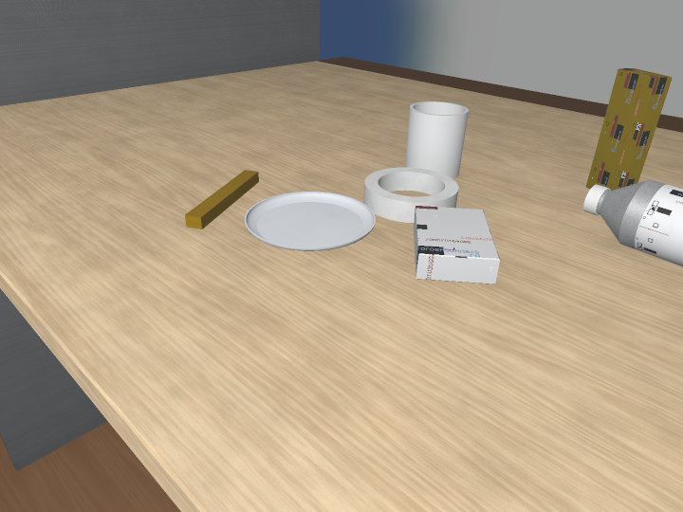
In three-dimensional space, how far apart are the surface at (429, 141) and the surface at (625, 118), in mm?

219 mm

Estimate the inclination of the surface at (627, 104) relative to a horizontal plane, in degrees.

90 deg

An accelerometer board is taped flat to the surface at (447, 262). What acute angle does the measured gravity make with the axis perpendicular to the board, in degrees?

90 deg

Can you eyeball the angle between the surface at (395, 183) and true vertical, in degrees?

0 deg

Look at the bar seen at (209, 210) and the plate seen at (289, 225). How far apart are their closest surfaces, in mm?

34 mm

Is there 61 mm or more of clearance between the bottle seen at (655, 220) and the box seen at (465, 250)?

yes

